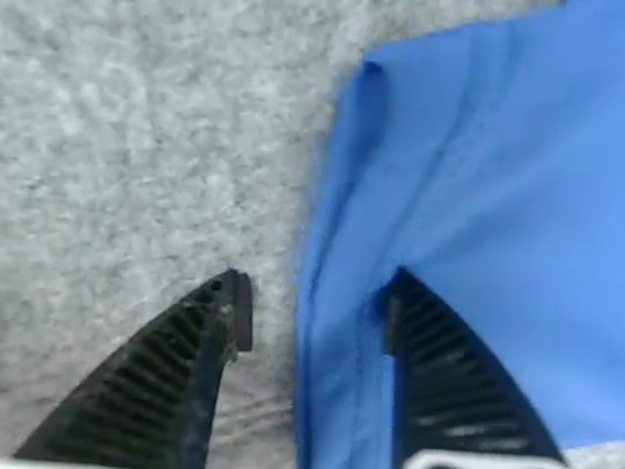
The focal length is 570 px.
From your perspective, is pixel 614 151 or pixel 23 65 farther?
pixel 614 151

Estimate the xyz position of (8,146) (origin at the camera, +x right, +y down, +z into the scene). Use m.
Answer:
(-0.048, -0.014, 0.089)

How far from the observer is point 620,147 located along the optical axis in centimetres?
11.4

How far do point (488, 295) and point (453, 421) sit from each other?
4.0cm

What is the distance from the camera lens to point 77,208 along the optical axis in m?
0.097

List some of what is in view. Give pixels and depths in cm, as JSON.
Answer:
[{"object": "blue shirt", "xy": [529, 211], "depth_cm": 11.7}]

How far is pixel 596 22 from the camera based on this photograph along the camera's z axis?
0.100m

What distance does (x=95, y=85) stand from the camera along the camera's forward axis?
0.087 meters

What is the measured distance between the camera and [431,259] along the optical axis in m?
0.118

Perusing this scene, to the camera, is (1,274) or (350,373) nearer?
(1,274)

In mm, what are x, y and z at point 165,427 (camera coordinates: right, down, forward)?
(-23, 30, 89)

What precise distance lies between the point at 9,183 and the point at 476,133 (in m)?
0.081

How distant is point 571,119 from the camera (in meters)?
0.108

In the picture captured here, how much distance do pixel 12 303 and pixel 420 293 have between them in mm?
77

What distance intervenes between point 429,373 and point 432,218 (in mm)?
30

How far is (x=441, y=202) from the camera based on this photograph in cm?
11.1

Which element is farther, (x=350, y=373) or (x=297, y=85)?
(x=350, y=373)

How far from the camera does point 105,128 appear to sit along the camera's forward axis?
0.299 ft
